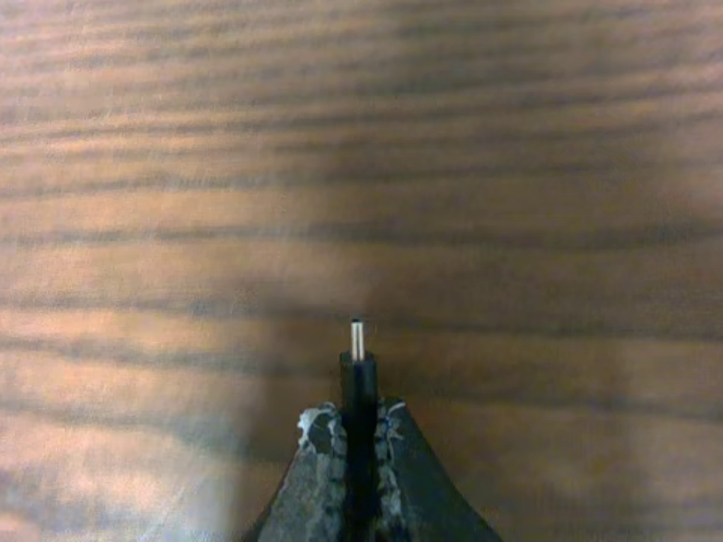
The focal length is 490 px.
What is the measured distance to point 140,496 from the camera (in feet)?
0.328

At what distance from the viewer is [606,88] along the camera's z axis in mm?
108

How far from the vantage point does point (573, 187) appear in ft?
0.343

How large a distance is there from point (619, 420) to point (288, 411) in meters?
0.066

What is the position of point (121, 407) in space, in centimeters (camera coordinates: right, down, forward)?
(-5.2, 2.9, 10.3)

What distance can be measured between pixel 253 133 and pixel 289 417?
64mm

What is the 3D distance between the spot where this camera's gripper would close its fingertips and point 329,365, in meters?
0.017

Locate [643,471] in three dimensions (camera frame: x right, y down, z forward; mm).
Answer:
(54, 38, 94)

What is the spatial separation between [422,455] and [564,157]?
0.229 ft

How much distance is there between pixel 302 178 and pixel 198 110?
0.031m

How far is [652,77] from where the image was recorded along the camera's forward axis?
0.352ft

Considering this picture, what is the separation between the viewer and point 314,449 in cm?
7.7

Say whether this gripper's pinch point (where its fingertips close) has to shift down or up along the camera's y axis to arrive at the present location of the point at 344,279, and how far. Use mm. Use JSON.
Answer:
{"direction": "up", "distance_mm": 33}

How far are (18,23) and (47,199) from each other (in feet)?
0.162

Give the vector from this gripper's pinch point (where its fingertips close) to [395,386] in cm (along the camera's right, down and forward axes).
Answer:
(0.9, -1.1, 0.5)

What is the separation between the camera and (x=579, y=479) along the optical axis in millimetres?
95

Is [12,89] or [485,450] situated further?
[12,89]

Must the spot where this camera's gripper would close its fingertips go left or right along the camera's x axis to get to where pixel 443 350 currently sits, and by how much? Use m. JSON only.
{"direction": "right", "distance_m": 0.019}

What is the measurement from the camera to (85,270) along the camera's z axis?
0.358ft

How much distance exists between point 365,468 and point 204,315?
0.047 metres

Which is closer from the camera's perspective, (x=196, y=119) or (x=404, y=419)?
(x=404, y=419)

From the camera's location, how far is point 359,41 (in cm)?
11.4

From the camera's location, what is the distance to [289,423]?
10.0 centimetres

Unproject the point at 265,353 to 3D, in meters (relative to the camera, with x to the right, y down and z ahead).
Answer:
(-0.020, 0.017, 0.103)
